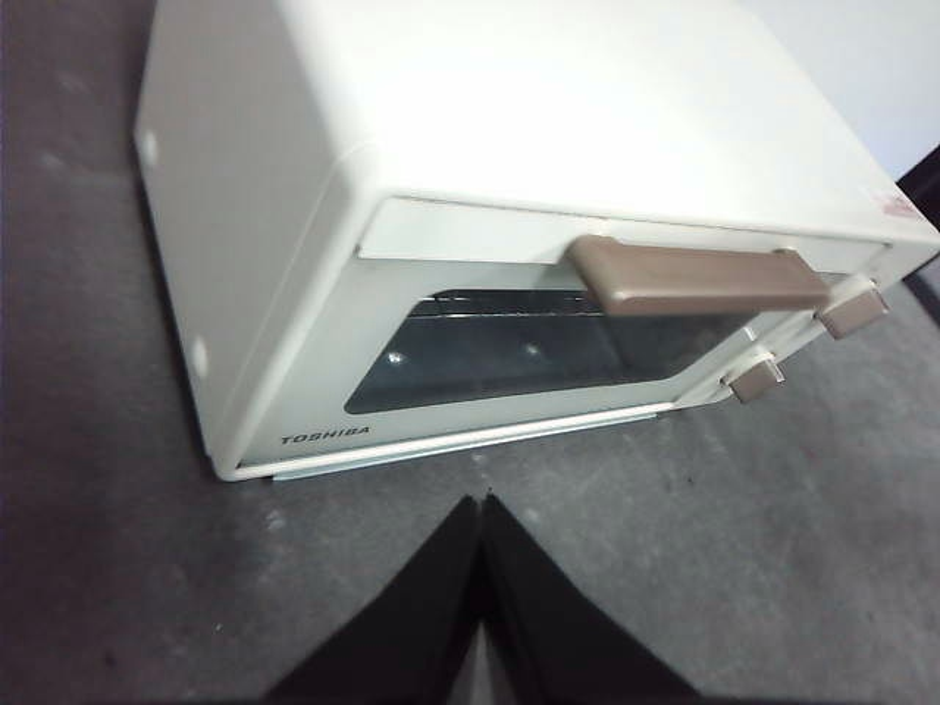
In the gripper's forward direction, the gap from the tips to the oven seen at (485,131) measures 9.8 cm.
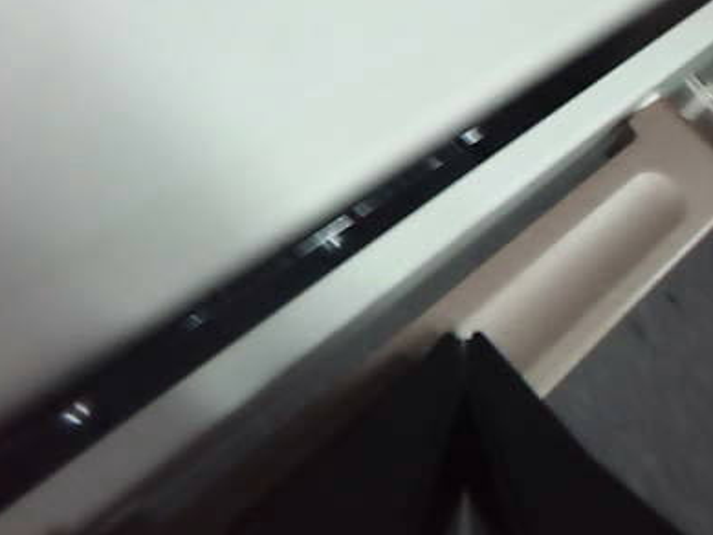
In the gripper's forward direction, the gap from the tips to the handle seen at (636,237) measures 2.1 cm.
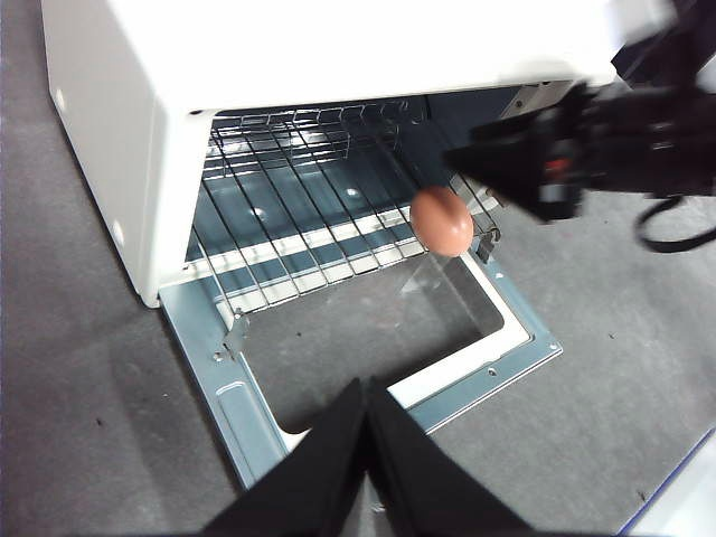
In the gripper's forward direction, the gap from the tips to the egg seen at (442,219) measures 26.9 cm.
